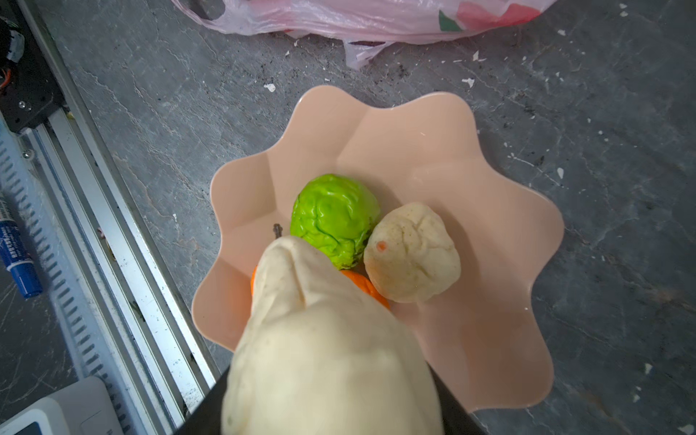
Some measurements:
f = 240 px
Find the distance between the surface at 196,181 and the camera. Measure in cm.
26.4 cm
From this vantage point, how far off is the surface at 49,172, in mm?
290 mm
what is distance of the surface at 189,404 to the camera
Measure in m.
0.245 m
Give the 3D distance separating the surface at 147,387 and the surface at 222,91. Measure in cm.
30.1 cm
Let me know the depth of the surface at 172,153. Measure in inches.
10.7 in
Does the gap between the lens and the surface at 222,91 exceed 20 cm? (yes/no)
yes
